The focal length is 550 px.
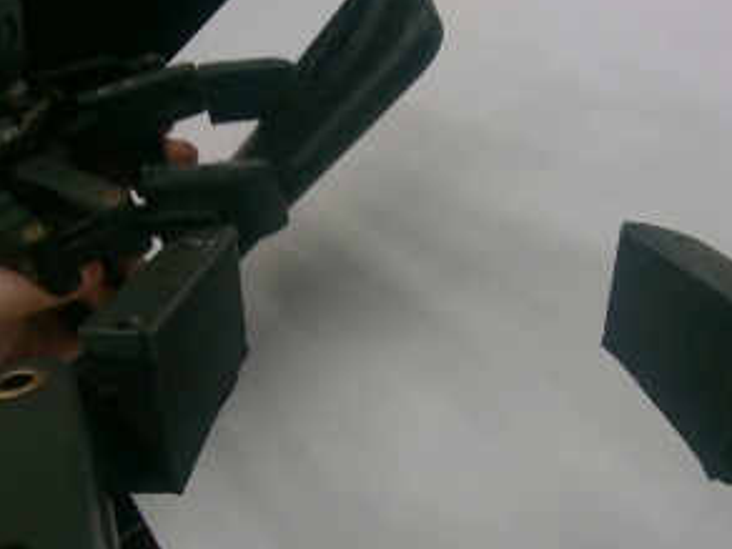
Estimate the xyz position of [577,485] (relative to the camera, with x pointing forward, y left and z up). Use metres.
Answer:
(0.182, -0.072, -0.071)

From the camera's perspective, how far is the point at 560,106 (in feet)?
0.876

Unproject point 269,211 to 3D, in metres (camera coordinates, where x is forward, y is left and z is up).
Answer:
(0.167, 0.029, 0.019)

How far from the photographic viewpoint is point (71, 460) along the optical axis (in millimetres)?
57

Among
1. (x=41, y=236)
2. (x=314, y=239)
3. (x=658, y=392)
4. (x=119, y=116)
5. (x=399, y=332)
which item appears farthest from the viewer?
(x=314, y=239)

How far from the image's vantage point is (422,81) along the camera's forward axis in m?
0.328

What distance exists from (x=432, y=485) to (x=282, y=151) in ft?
0.439

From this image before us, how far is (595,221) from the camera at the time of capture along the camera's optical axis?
22.7 cm

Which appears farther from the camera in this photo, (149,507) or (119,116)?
(149,507)

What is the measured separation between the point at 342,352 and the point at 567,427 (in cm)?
10.7

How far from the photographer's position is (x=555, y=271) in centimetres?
22.4

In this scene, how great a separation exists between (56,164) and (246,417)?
0.468 feet

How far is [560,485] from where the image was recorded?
185mm

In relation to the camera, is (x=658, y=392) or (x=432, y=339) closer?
(x=658, y=392)

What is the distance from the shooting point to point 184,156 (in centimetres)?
24.1

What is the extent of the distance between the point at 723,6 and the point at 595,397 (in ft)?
0.656

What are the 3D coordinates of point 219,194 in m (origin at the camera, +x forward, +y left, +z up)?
(0.161, 0.043, 0.024)

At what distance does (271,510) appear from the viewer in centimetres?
23.4

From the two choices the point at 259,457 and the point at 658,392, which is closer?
the point at 658,392

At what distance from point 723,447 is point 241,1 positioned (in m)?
0.535

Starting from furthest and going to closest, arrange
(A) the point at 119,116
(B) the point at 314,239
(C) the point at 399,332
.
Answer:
(B) the point at 314,239
(C) the point at 399,332
(A) the point at 119,116

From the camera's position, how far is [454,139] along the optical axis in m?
0.290

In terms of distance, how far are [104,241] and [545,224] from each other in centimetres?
17.4
